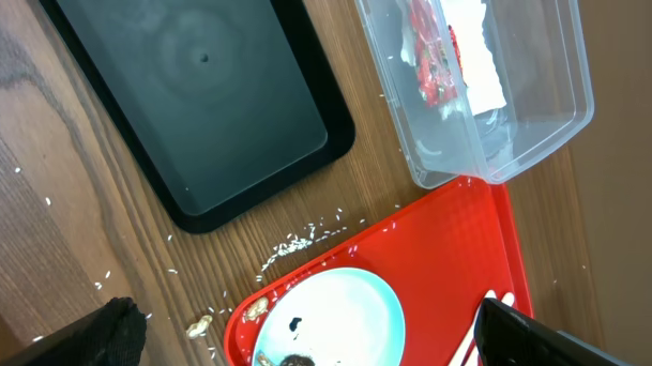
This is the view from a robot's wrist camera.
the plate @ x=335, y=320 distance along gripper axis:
21.2 centimeters
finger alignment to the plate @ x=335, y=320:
right 2.9 centimeters, down 22.3 centimeters
